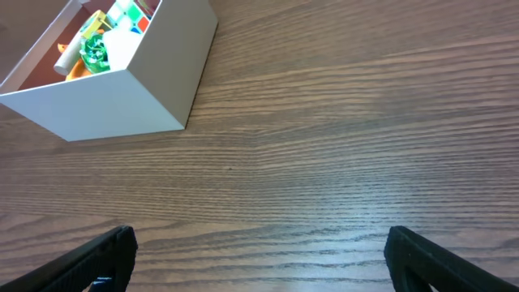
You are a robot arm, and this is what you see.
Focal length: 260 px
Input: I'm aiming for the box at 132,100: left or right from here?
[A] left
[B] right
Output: [A] left
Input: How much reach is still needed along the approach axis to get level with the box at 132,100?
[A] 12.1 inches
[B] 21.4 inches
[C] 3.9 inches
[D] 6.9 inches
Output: [D] 6.9 inches
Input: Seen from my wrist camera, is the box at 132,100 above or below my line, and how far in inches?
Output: up by 0.2 inches
